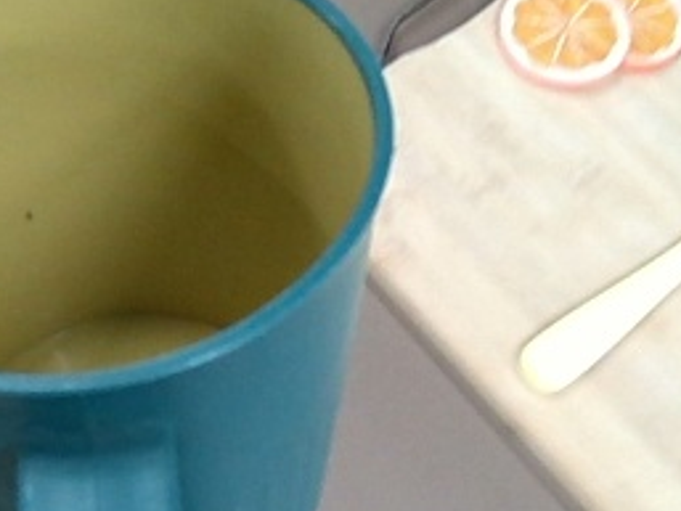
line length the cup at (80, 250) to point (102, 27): 5.0 centimeters
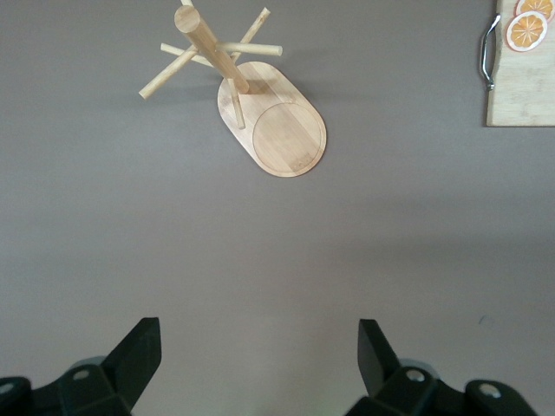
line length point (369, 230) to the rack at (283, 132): 23.8 centimeters
